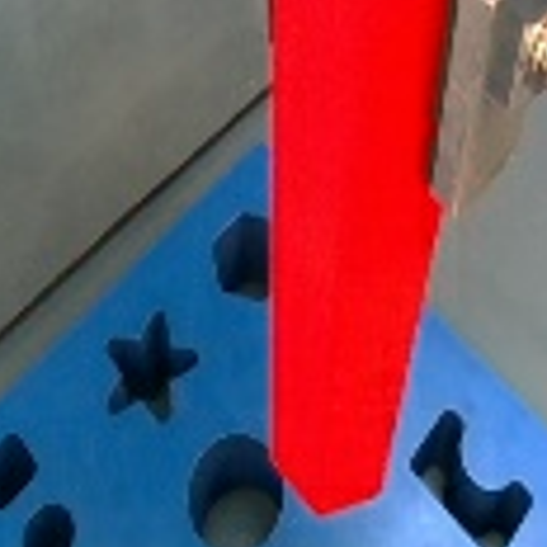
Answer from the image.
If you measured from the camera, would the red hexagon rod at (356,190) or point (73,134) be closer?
The red hexagon rod at (356,190).
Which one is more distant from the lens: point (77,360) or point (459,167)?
Point (77,360).
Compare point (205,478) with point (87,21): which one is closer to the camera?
Point (205,478).
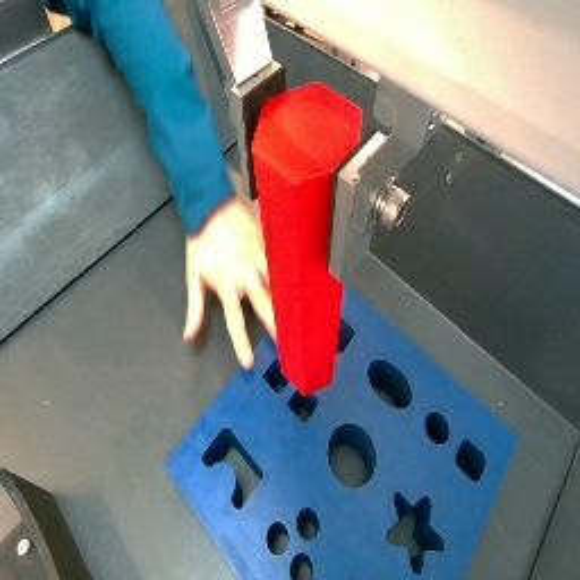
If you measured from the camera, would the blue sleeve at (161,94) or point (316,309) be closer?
Point (316,309).
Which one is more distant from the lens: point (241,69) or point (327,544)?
Point (327,544).
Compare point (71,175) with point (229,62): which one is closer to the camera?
Point (229,62).
